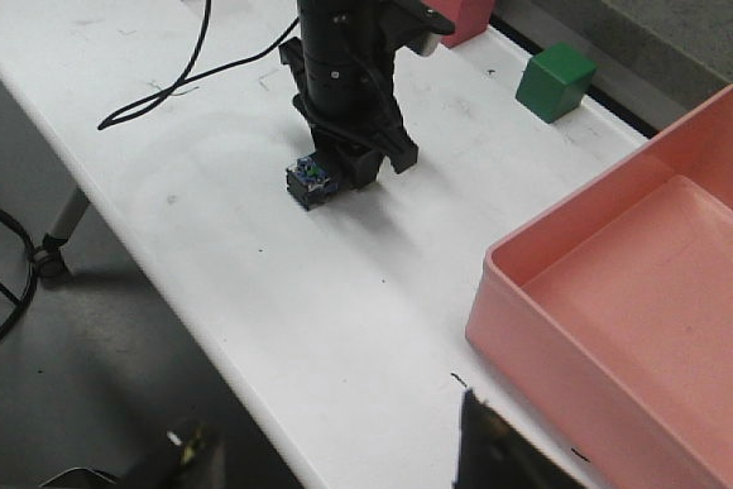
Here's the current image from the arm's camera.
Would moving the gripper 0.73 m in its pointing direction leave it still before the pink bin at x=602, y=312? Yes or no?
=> No.
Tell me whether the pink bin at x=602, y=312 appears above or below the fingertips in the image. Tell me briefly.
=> In the image, the pink bin at x=602, y=312 is above the fingertips.
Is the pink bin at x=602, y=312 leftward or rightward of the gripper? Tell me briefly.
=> The answer is right.
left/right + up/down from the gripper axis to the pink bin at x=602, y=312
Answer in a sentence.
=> It's 0.216 m to the right and 0.123 m down in the gripper's frame.
